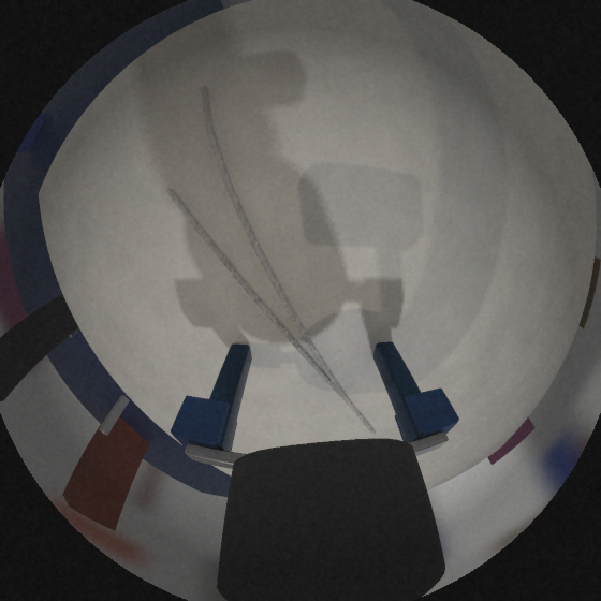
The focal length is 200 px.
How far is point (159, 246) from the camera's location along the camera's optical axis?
10.1 cm

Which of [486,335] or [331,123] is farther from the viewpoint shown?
[486,335]

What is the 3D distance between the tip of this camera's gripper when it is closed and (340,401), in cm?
6.4

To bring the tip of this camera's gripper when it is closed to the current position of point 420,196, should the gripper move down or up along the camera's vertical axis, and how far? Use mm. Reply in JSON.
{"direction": "up", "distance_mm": 95}

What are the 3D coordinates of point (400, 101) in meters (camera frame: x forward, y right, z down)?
(0.064, 0.060, -0.118)

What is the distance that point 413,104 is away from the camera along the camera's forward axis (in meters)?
0.064

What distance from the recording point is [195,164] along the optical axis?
8.3 cm

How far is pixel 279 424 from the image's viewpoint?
0.556 ft

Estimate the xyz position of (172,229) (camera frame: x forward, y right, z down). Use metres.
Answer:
(0.097, -0.077, -0.043)

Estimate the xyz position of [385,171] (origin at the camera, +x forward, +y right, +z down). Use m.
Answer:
(0.086, 0.046, -0.070)

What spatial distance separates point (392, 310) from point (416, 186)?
0.079m

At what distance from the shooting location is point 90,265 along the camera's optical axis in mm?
102

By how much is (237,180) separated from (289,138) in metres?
0.035

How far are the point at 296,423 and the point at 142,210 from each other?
21.7cm

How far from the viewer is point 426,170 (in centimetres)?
8.3

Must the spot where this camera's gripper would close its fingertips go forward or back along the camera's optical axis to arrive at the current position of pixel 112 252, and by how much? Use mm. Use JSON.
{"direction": "back", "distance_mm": 30}

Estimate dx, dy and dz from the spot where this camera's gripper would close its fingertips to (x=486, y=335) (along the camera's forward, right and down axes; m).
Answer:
(0.002, 0.171, -0.001)

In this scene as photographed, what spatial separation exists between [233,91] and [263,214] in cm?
8.3

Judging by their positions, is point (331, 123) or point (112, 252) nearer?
point (331, 123)

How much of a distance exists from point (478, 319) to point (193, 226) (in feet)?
0.729

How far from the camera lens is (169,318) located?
121mm

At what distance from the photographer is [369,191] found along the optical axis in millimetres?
91

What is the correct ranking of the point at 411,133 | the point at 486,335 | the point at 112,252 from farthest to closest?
the point at 486,335, the point at 112,252, the point at 411,133

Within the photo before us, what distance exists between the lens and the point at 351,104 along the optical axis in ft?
0.227

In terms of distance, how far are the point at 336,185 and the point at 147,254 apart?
124 millimetres

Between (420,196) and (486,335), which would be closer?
(420,196)

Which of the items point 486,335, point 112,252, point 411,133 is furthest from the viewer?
point 486,335
